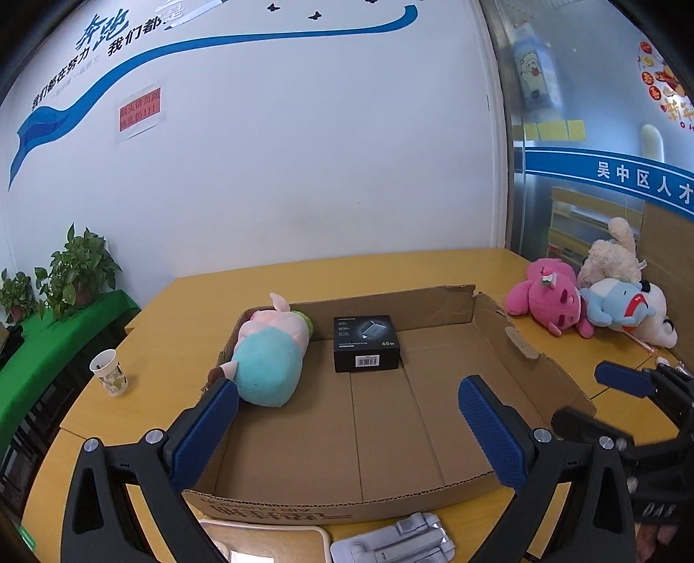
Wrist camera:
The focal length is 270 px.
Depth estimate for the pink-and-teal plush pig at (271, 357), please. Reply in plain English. From the lens, the pink-and-teal plush pig at (271, 357) is about 12.4 in away.
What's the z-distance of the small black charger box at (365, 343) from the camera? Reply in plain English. The small black charger box at (365, 343) has a depth from the camera of 15.8 in.
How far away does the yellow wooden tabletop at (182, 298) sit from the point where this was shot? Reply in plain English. Seen from the camera, the yellow wooden tabletop at (182, 298) lies at a depth of 29.1 in.
